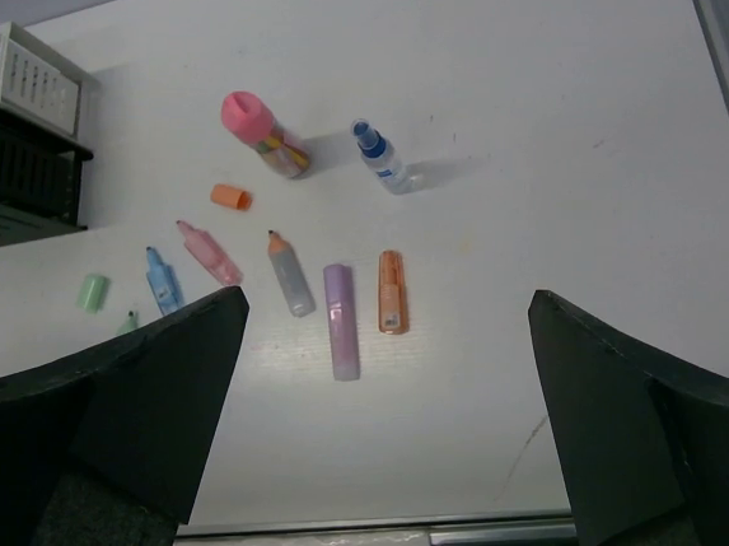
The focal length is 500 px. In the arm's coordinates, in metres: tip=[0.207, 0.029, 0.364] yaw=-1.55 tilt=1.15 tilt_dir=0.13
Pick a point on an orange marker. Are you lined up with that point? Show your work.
Orange marker: pixel (391, 271)
Spot straight below the gripper: (491, 351)
Error right in the picture: about -0.096 m
Error up in the picture: about 0.080 m
Picture right, in the arm's axes = (cos(yaw), sin(yaw)) = (cos(-1.55), sin(-1.55)) = (0.021, -1.000)
Picture up, in the arm's axes = (-sin(yaw), cos(yaw)) = (1.000, 0.021)
Move = error right * picture right + error up * picture up = -0.096 * (0.021, -1.000) + 0.080 * (1.000, 0.021) = (0.078, 0.098) m
Goal = tip + move = (0.207, 0.029) + (0.078, 0.098) = (0.285, 0.127) m
Distance to move = sqrt(0.078^2 + 0.098^2) = 0.125 m
Lined up (within 0.02 m)? 0.125 >= 0.02, so no
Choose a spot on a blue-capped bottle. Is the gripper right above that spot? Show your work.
Blue-capped bottle: pixel (377, 150)
Spot straight below the gripper: (491, 351)
Error right in the picture: about -0.084 m
Error up in the picture: about 0.173 m
Picture right, in the arm's axes = (cos(yaw), sin(yaw)) = (cos(-1.55), sin(-1.55)) = (0.021, -1.000)
Picture up, in the arm's axes = (-sin(yaw), cos(yaw)) = (1.000, 0.021)
Move = error right * picture right + error up * picture up = -0.084 * (0.021, -1.000) + 0.173 * (1.000, 0.021) = (0.171, 0.088) m
Goal = tip + move = (0.207, 0.029) + (0.171, 0.088) = (0.378, 0.117) m
Distance to move = sqrt(0.171^2 + 0.088^2) = 0.192 m
Lined up (within 0.02 m)? 0.192 >= 0.02, so no
